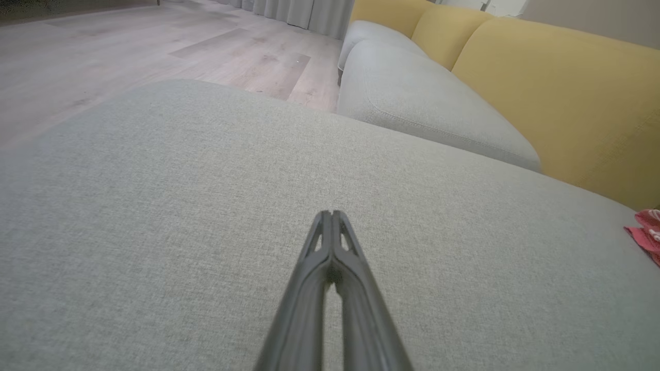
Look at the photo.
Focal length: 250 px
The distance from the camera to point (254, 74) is 1.51 meters.
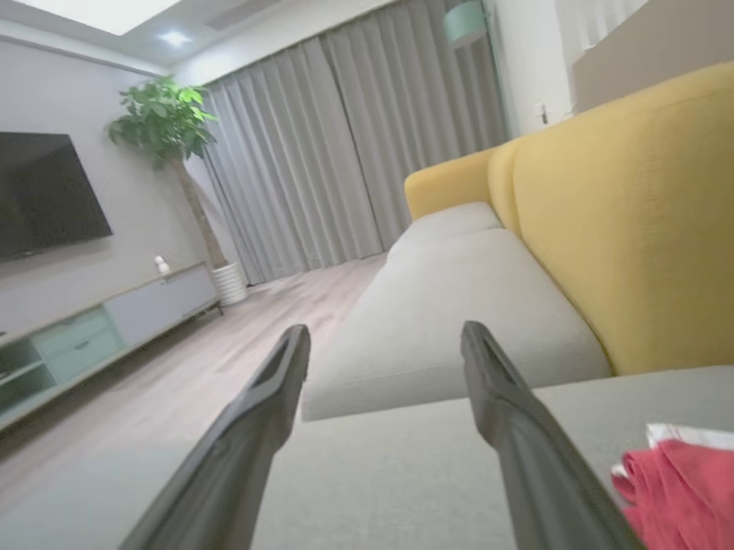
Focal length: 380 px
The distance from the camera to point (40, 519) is 0.48 meters.
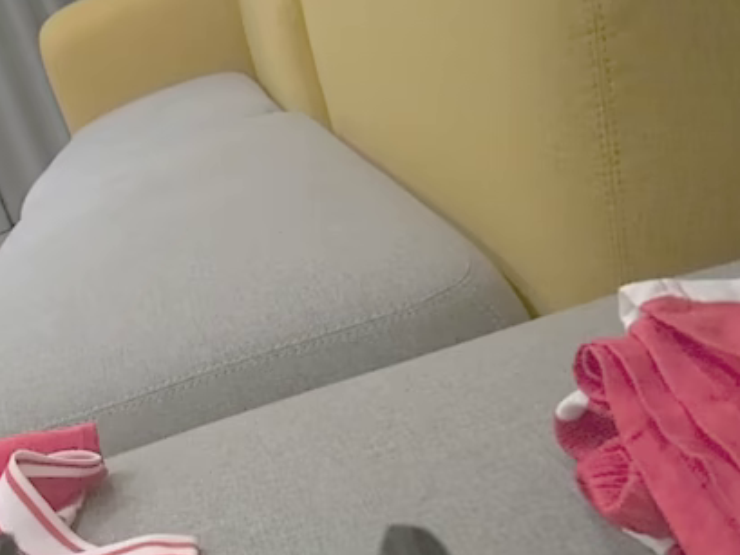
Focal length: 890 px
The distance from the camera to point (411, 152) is 1.03 meters.
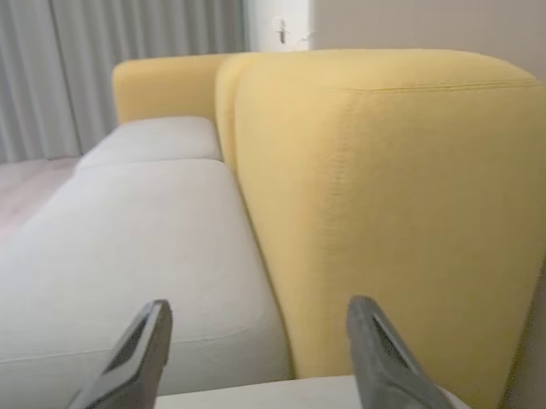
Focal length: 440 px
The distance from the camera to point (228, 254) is 0.81 meters.
